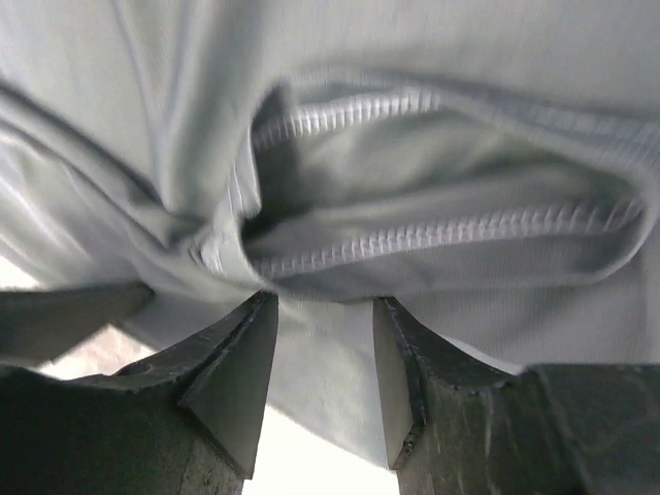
### How far are the gripper fingertips from the grey cloth at (433, 175)?
[a] 5.9cm [b] 12.8cm
a

